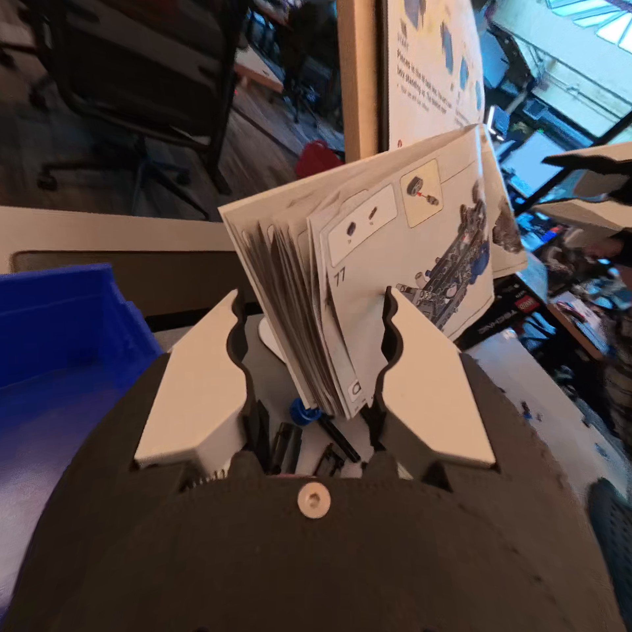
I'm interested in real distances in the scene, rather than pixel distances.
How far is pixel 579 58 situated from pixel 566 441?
7.13 metres

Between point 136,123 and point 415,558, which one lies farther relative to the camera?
point 136,123

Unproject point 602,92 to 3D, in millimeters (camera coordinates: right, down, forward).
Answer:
(4844, -3782, 4477)

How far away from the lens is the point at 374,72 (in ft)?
0.43

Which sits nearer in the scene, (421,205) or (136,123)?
(421,205)

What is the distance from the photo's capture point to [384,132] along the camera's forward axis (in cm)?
14.1

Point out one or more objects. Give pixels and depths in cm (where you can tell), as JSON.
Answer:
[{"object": "instruction booklet", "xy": [393, 240], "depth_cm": 13.9}, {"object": "blue wheel hub", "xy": [304, 412]}, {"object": "blue bin", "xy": [68, 341], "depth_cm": 20.3}, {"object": "black box", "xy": [506, 321], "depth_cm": 38.4}]

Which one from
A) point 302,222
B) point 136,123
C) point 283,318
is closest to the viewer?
point 302,222

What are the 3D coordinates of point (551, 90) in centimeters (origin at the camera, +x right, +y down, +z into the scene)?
(431.7, -414.2, 486.0)

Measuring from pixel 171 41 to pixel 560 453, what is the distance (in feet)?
4.81

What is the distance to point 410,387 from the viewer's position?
0.251ft

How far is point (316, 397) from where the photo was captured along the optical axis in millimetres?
160

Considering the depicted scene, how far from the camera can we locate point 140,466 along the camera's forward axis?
0.06 meters

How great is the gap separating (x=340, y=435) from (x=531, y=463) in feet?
0.85

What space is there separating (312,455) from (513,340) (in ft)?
2.35

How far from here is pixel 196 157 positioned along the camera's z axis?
1808 millimetres

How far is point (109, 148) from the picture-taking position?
1.35 metres

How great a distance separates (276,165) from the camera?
233.8 cm
